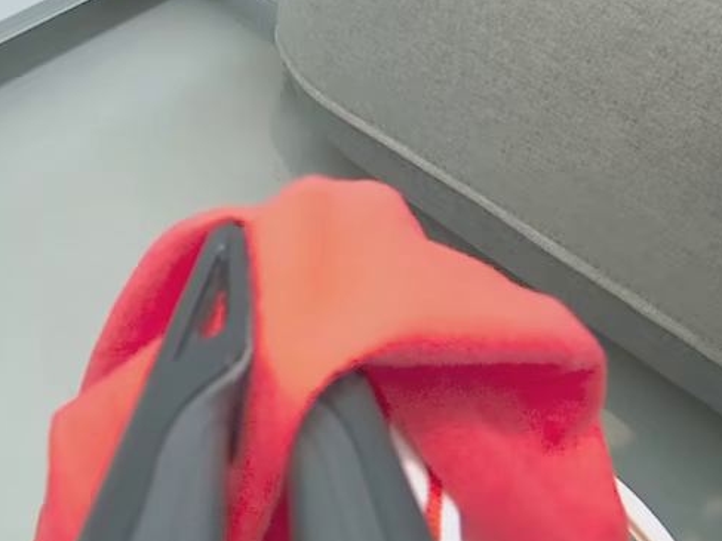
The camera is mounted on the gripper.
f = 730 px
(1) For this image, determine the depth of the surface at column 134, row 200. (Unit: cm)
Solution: Estimated at 60.8 cm.
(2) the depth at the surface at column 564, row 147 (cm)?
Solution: The depth is 42.8 cm.
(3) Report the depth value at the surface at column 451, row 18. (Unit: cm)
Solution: Its depth is about 42.6 cm.
